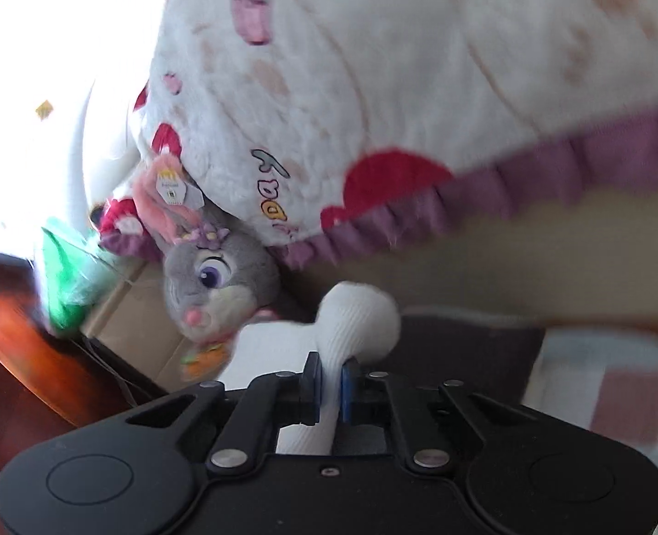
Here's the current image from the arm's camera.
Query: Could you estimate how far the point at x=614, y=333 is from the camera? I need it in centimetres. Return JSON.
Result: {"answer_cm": 23.4}
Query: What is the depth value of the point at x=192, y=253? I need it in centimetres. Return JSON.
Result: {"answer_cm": 52.5}
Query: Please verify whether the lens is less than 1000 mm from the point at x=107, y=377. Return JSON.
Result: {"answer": true}
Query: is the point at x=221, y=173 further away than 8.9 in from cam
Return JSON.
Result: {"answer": true}
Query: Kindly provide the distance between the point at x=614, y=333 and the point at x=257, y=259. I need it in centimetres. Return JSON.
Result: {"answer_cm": 50.3}
